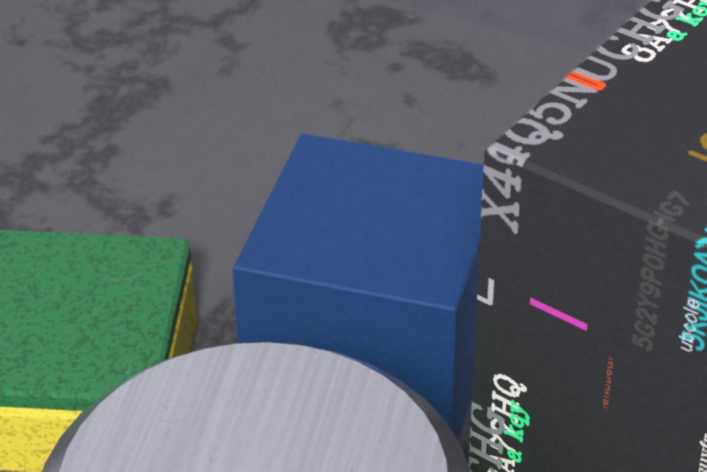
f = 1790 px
(1) In terms of distance to the camera, which is greater: the spot at pixel (158, 318) or the spot at pixel (93, 108)?
Solution: spot at pixel (93, 108)
(2) What's the camera depth reading for the spot at pixel (641, 268)? (Unit: cm)
Solution: 26.2
(3) How far into the scene is the cube located at (370, 265), counting from the camera? (Unit: cm)
Solution: 40.5
(4) Which one's further back, the spot at pixel (473, 213) or the spot at pixel (527, 125)?
Solution: spot at pixel (473, 213)
(5) How far does the spot at pixel (381, 361) lie from the point of view of this shot? (Unit: cm)
Solution: 41.1
